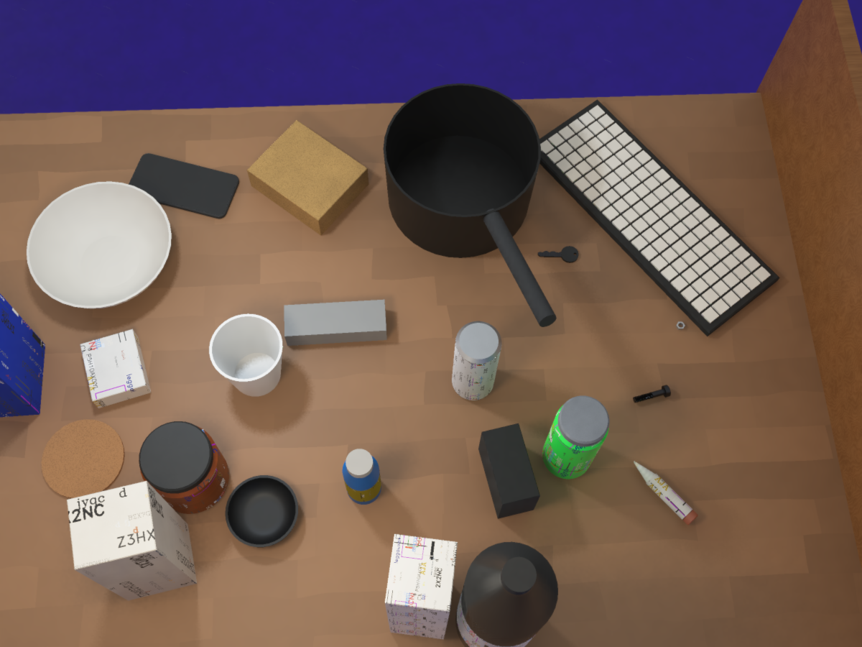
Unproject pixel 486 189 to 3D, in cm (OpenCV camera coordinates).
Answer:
(7.6, -18.4, 138.5)

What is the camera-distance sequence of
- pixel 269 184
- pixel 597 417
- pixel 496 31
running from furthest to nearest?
pixel 496 31
pixel 269 184
pixel 597 417

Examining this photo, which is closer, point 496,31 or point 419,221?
point 419,221

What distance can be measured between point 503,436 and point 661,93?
1.47m

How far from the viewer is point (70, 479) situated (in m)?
1.22

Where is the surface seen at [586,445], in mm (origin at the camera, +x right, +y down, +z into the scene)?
(170, 133, 1101)

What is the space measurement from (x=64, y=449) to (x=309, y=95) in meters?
1.35

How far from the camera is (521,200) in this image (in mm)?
1271

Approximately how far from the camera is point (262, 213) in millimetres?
1369

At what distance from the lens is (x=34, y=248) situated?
129.1cm

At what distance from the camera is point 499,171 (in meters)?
1.40

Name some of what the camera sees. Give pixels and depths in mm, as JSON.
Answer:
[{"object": "key", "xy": [564, 254], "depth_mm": 1347}, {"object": "phone", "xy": [185, 185], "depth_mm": 1376}]

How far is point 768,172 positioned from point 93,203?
0.92 metres

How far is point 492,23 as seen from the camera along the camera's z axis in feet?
8.12

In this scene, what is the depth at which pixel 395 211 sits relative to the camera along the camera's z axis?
4.371 feet

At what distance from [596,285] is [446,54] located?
1.27m

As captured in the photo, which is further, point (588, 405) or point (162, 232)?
point (162, 232)

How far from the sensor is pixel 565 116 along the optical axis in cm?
144.0
